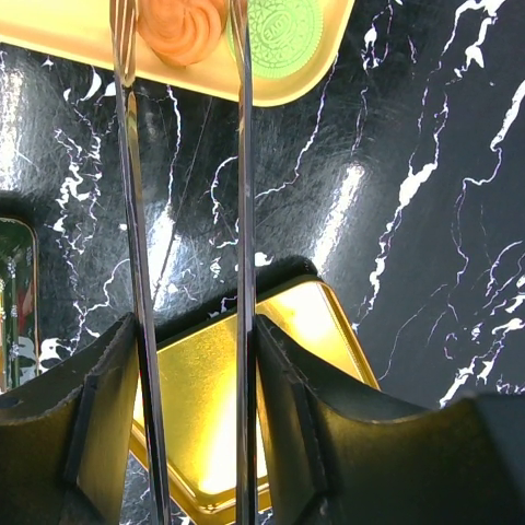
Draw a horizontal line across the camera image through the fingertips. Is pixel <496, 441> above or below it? below
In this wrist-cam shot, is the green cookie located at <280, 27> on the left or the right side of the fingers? right
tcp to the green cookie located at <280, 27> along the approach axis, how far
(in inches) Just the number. 5.2
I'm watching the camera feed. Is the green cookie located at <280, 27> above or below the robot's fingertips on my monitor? above
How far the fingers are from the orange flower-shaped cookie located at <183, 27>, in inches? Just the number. 5.3
